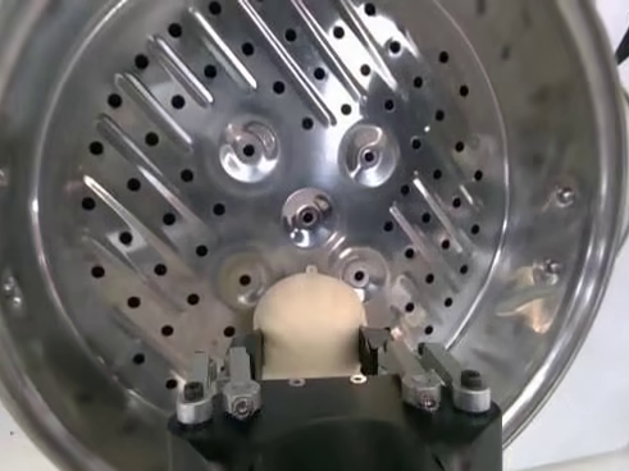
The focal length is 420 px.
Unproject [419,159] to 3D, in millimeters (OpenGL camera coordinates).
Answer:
(63, 46, -261)

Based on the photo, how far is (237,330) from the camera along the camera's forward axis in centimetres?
24.5

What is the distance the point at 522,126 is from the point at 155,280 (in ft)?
0.77

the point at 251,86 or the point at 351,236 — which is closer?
the point at 251,86

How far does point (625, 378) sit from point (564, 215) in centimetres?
47.7

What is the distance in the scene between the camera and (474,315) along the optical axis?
29.1 centimetres

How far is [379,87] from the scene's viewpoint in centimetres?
24.6

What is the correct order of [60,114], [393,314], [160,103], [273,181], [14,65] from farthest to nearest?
[393,314] → [273,181] → [160,103] → [60,114] → [14,65]

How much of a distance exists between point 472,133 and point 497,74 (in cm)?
3.6

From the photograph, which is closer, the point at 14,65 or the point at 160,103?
the point at 14,65

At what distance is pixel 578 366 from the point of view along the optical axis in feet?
1.81

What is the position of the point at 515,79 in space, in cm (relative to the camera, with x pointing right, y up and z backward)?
(11.4, 8.9, -24.8)

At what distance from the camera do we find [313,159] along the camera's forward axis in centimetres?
23.9

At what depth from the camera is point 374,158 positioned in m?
0.25

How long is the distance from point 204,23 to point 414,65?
0.12 metres

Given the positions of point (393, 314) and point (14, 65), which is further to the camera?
point (393, 314)

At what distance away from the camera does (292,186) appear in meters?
0.24

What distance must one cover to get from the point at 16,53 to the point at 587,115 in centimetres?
25.7

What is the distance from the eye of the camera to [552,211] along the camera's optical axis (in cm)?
26.0

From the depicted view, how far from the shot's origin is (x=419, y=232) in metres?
0.27

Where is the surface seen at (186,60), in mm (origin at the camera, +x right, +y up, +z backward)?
(-64, 87, -209)

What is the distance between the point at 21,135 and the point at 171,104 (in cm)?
7.4

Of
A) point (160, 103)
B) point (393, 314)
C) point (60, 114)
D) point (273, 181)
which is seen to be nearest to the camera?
point (60, 114)
